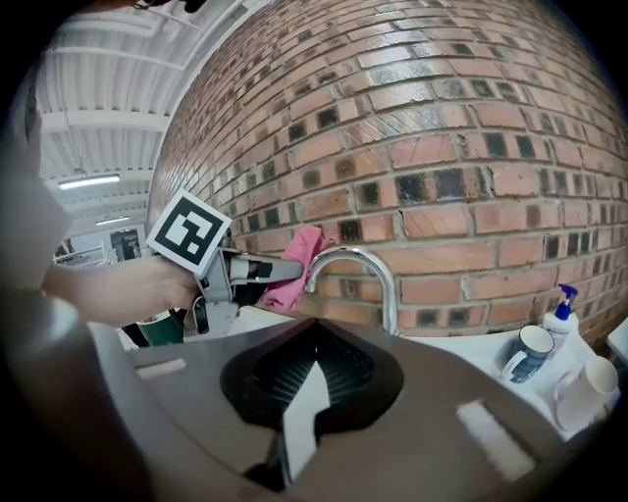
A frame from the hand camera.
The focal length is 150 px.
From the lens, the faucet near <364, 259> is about 19 cm away.
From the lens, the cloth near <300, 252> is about 23 cm away.
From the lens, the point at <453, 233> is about 19 cm away.
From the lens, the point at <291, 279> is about 21 cm away.
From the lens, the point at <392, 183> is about 23 cm away.
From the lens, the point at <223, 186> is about 46 cm away.
